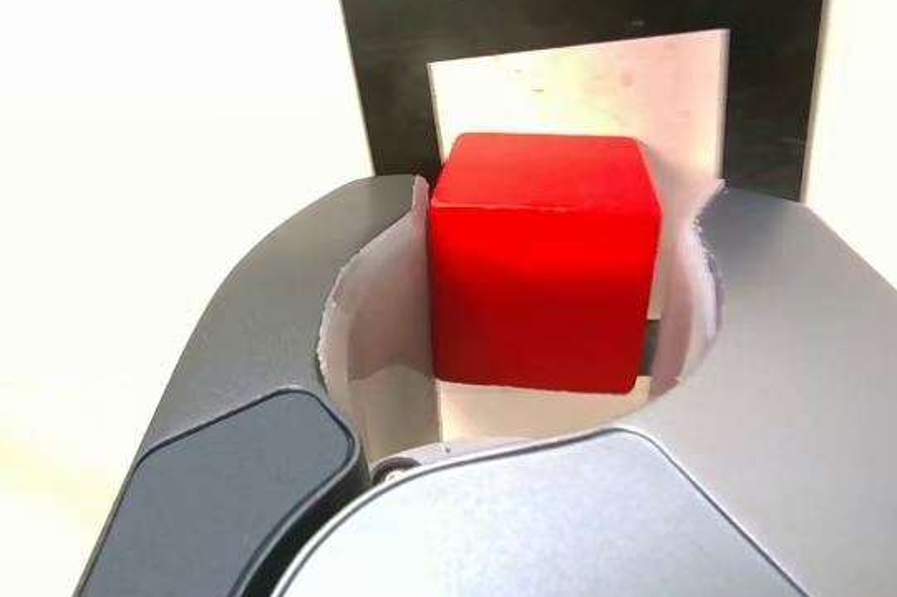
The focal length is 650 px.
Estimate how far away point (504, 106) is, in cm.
14.6
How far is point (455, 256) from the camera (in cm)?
11.9
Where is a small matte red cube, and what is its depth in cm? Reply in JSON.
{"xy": [544, 221], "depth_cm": 11.3}
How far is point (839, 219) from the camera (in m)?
0.144
